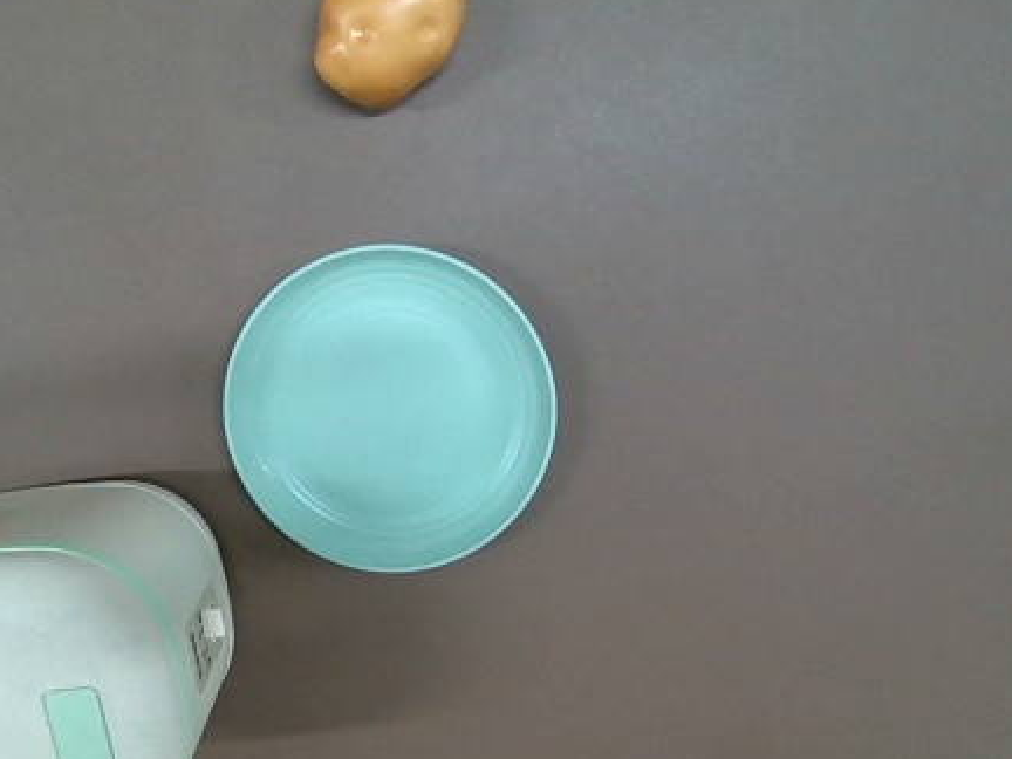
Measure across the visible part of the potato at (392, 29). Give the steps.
True size ≈ 7.6 cm
Opposite edges: (317, 29), (462, 29)
Size in pixels = 462 - 317 = 145 px
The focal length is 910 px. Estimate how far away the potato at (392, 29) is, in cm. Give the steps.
Depth = focal length · true size / size in pixels = 910 · 7.6 / 145 = 47.7 cm
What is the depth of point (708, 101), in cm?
51.5
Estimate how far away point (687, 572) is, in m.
0.603
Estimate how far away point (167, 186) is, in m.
0.526
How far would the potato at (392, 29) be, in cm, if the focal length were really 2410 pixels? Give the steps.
Depth = focal length · true size / size in pixels = 2410 · 7.6 / 145 = 126.3 cm
